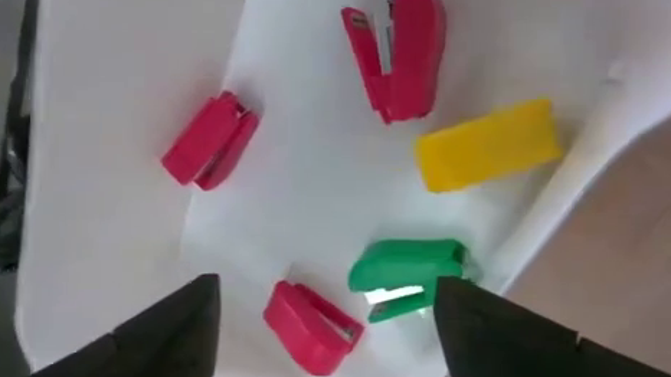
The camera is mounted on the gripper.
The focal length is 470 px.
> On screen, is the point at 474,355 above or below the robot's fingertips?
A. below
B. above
A
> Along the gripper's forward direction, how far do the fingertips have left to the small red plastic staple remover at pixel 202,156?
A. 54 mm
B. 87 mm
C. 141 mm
B
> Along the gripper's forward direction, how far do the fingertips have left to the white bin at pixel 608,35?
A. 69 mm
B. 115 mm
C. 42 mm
C
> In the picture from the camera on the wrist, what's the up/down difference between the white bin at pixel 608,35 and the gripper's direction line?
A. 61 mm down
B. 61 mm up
B
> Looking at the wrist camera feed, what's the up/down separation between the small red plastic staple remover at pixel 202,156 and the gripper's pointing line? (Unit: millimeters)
18 mm up.
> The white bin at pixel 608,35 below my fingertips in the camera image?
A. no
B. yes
A
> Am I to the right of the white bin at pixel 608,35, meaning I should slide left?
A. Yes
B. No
B
